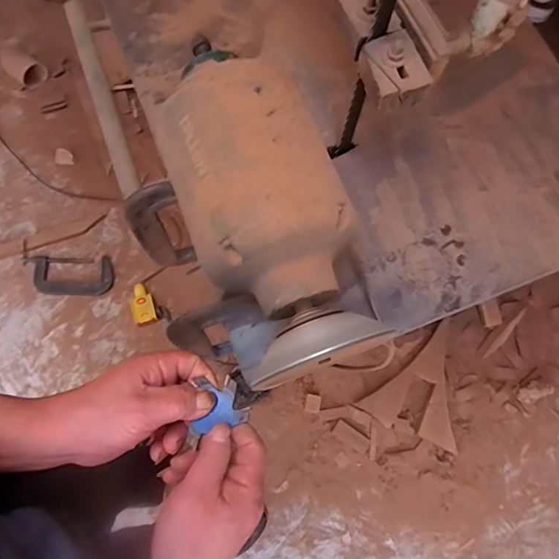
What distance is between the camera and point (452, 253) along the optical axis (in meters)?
0.553

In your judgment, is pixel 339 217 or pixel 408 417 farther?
pixel 408 417

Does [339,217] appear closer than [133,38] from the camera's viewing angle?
Yes

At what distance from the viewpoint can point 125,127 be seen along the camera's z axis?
1.528m

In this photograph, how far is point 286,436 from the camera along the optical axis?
4.217ft

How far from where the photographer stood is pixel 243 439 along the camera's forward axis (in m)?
0.360

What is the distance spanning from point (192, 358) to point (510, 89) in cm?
56.8

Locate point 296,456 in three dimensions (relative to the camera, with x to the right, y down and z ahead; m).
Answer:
(0.047, 0.494, 1.269)

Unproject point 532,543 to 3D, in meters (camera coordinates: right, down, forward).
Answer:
(0.681, 0.712, 1.211)

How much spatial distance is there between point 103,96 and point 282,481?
1.055 meters

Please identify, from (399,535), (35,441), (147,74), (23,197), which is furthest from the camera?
(23,197)

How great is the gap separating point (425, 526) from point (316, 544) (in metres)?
0.300

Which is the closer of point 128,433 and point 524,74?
point 128,433

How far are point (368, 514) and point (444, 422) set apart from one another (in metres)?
0.325

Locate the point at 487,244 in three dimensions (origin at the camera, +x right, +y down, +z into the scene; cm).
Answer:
(25.6, -4.3, 55.3)

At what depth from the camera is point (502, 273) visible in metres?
0.542

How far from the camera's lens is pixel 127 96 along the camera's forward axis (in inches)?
60.37

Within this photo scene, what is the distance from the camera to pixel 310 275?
0.352 m

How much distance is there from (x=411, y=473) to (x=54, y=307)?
112.2 centimetres

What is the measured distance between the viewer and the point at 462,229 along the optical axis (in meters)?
0.560

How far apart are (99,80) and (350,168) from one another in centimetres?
35.8

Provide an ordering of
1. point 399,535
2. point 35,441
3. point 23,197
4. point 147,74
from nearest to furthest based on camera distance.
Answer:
1. point 35,441
2. point 147,74
3. point 399,535
4. point 23,197

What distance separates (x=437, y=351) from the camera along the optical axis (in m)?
1.312
